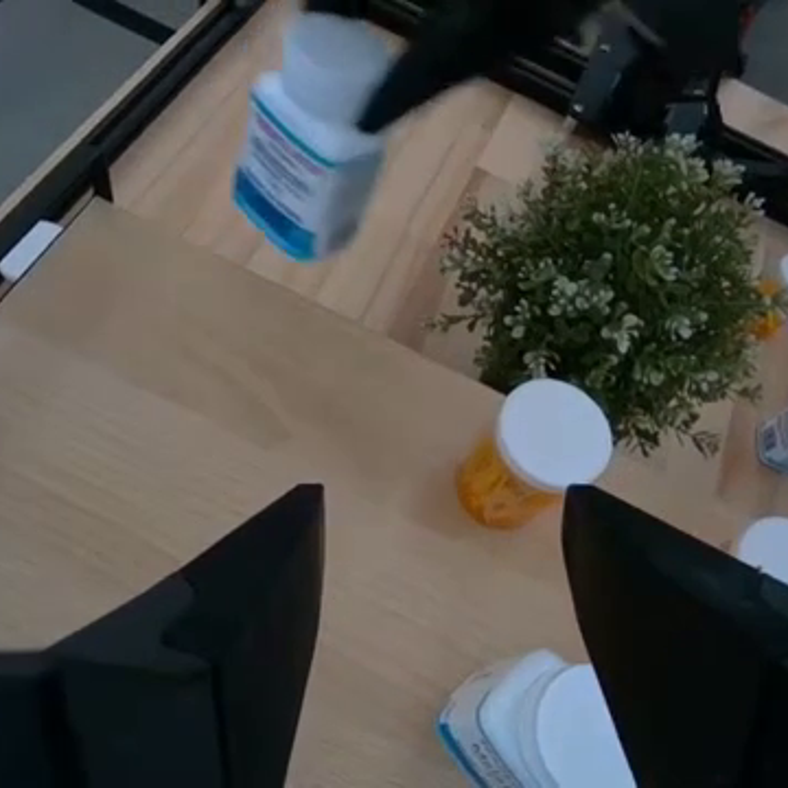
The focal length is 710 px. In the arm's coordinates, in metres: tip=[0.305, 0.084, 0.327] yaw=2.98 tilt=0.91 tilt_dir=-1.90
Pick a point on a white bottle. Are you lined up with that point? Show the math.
White bottle: pixel (300, 143)
Going straight down, the gripper lands at: (317, 706)
Error right in the image ≈ -0.029 m
Error up in the image ≈ 0.173 m
Image right, in the arm's axes = (cos(yaw), sin(yaw)) = (cos(2.98), sin(2.98)) = (-0.987, 0.161)
Image up, in the arm's axes = (-sin(yaw), cos(yaw)) = (-0.161, -0.987)
Move = error right · image right + error up · image up = -0.029 · (-0.987, 0.161) + 0.173 · (-0.161, -0.987) = (0.001, -0.175) m
Goal = tip + move = (0.305, 0.084) + (0.001, -0.175) = (0.306, -0.091) m
Length of the move = √(0.001² + (-0.175)²) = 0.175 m
Lined up (within 0.02 m)? 0.175 ≥ 0.02, so no
